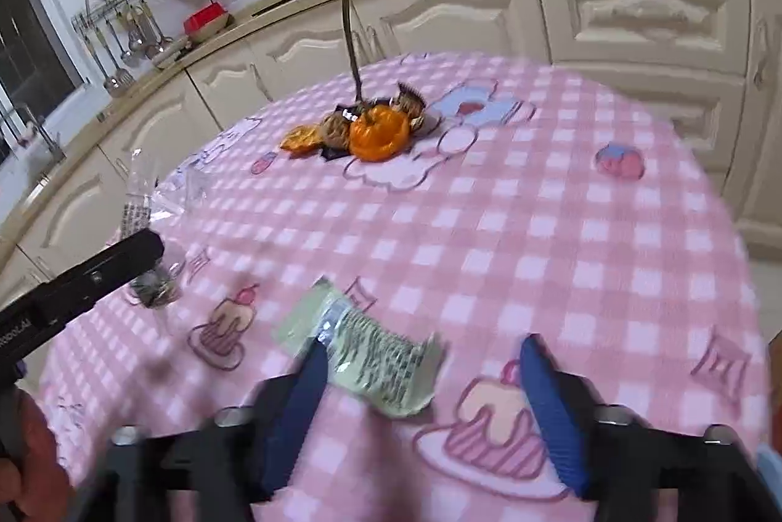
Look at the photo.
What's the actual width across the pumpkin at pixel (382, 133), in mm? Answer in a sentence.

A gripper closing on the pumpkin at pixel (382, 133) needs an opening of about 40 mm.

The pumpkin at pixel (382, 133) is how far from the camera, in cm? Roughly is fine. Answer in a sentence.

Looking through the camera, the pumpkin at pixel (382, 133) is about 24 cm away.

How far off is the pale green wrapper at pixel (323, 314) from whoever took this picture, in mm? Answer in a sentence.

The camera sees the pale green wrapper at pixel (323, 314) at a depth of 166 mm.

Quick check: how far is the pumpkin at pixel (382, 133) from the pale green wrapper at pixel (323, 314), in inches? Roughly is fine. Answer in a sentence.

Measured in 3D, the distance from the pumpkin at pixel (382, 133) to the pale green wrapper at pixel (323, 314) is 5 in.

